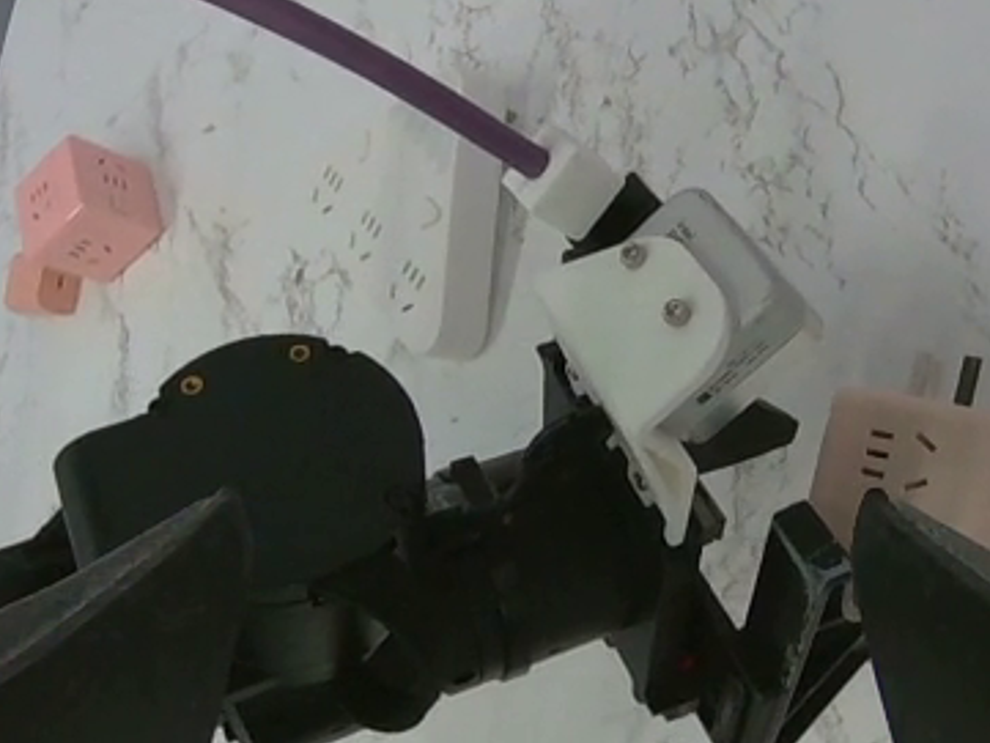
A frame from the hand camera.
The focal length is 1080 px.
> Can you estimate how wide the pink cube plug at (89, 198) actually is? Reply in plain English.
3.5 in wide.
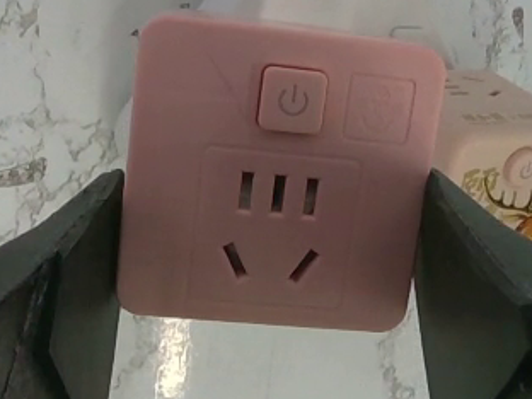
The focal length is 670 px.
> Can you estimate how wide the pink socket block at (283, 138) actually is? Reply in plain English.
2.2 in wide.
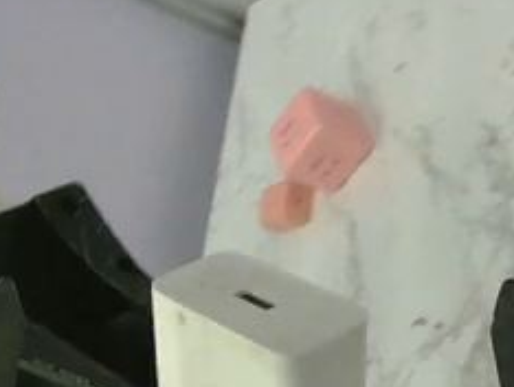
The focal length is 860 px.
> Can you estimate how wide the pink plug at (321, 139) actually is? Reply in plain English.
3.1 in wide.
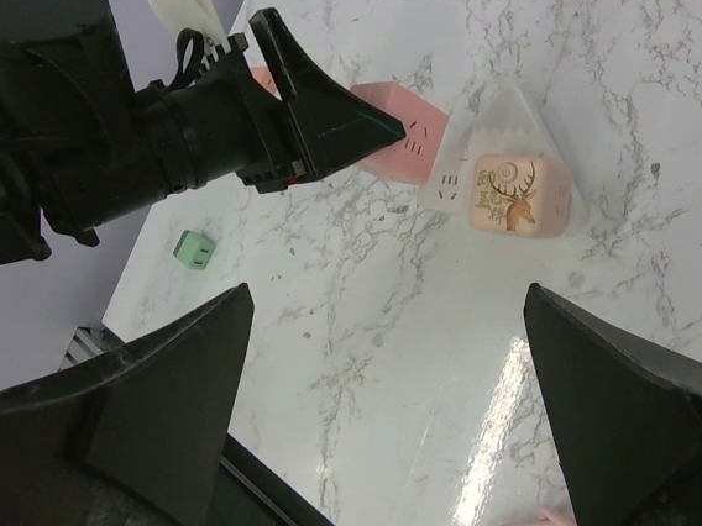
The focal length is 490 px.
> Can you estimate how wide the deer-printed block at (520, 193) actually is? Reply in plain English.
2.8 in wide.
